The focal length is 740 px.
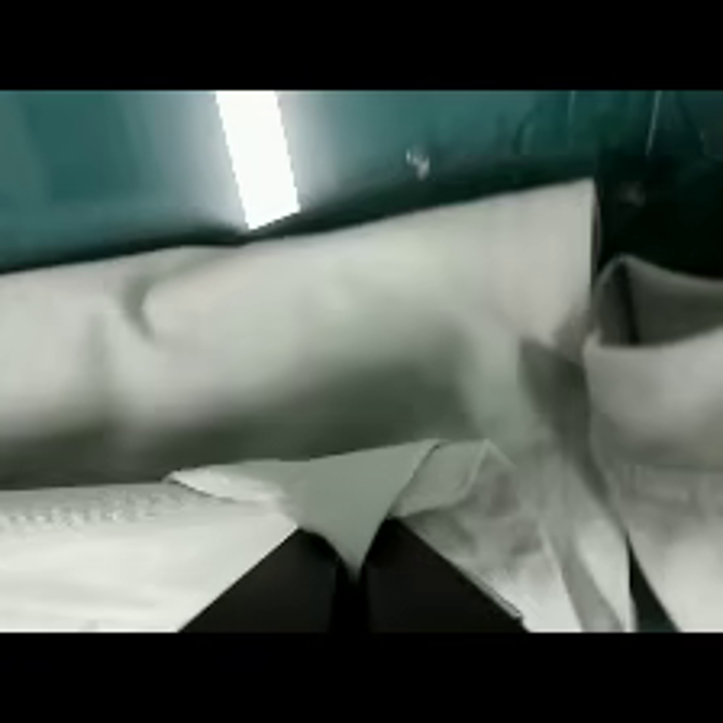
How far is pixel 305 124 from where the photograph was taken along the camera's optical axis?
0.665 feet

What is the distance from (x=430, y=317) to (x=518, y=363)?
0.094 feet

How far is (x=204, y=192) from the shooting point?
21.9cm

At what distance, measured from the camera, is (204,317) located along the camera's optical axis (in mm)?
228

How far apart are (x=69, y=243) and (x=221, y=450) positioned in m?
0.083

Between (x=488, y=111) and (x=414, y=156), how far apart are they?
0.072ft

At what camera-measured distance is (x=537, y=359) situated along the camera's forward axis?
0.703 feet

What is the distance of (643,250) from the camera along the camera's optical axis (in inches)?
7.95

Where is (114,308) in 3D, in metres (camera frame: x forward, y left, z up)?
(0.234, 0.063, 0.030)

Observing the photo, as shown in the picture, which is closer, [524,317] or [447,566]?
[447,566]

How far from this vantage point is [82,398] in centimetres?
25.0

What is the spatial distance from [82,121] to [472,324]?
12.8cm

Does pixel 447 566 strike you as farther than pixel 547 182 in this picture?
No

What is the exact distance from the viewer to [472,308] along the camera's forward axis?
211 millimetres

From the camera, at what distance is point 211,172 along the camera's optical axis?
0.215 meters

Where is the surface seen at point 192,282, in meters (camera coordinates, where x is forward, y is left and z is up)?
(0.225, 0.037, 0.036)

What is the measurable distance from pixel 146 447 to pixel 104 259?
2.51 inches

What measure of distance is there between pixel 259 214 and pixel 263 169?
0.52 inches

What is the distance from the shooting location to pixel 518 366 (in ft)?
0.707

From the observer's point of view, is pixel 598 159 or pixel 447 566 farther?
pixel 598 159

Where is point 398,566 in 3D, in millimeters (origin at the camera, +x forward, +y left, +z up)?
(126, -14, -28)
